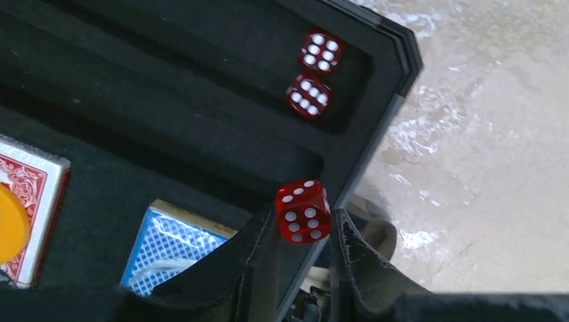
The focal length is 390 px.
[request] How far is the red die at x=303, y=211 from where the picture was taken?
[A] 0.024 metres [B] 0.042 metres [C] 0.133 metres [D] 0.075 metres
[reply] C
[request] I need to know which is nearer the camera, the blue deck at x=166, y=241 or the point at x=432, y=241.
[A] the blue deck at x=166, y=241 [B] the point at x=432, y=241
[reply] A
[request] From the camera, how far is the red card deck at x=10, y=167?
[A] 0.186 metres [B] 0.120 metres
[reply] A
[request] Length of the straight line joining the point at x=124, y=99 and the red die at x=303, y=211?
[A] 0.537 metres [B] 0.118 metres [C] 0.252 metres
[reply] B
